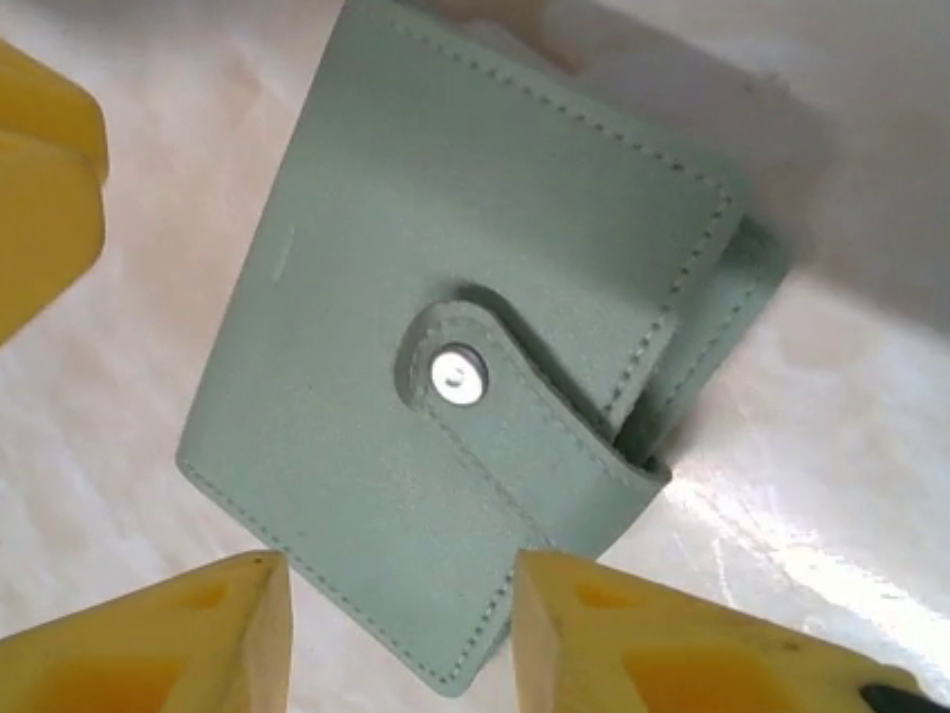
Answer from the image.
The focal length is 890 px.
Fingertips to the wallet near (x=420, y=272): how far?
60 mm
